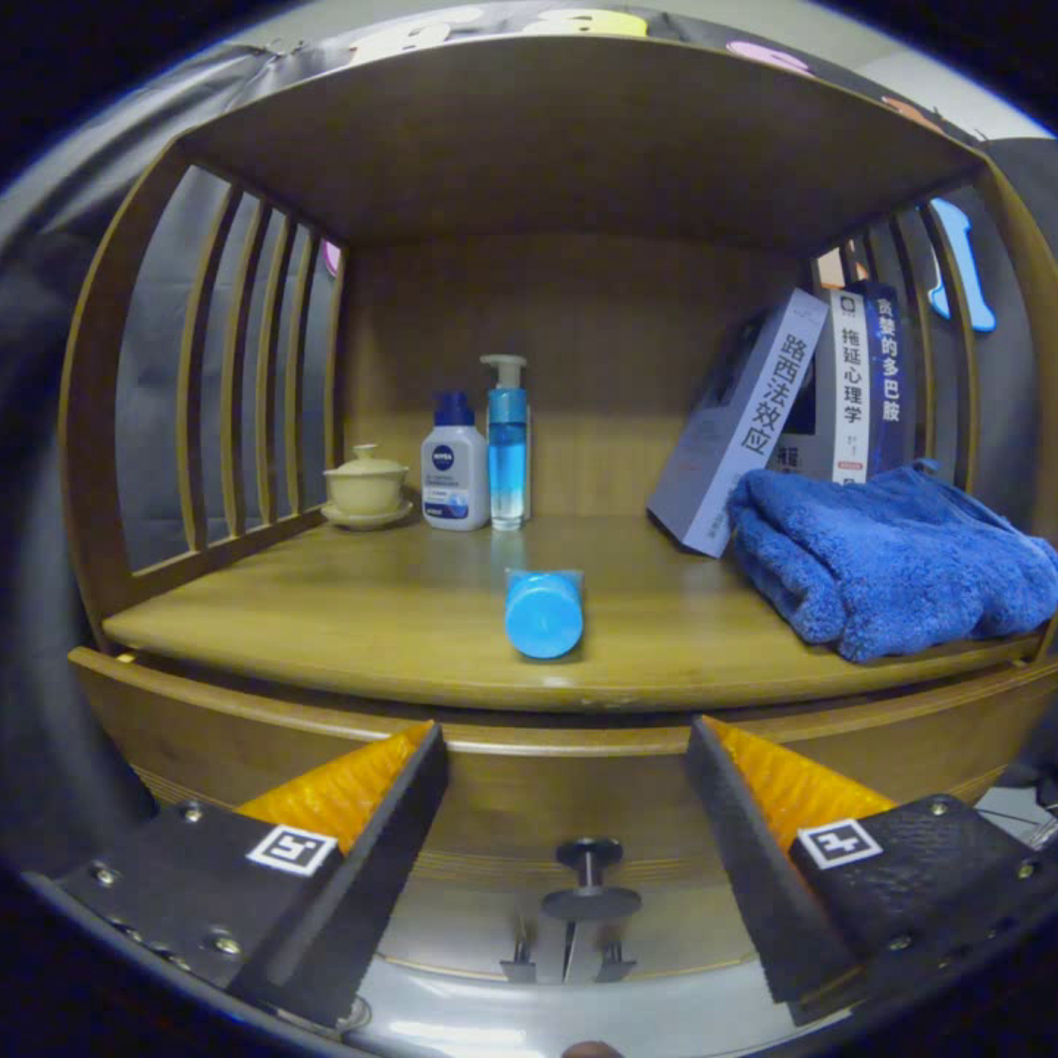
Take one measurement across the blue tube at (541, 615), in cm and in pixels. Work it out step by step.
True size ≈ 3.0 cm
Edges: (504, 615), (584, 615)
Size in pixels = 584 − 504 = 80 px
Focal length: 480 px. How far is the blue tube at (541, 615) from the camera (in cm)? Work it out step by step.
Distance = focal length × true size / size in pixels = 480 × 3.0 / 80 = 18.0 cm
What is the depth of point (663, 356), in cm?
47.6
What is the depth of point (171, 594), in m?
0.221
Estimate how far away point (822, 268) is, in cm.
40.7
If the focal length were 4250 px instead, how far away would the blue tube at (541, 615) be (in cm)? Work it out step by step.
Distance = focal length × true size / size in pixels = 4250 × 3.0 / 80 = 159.4 cm
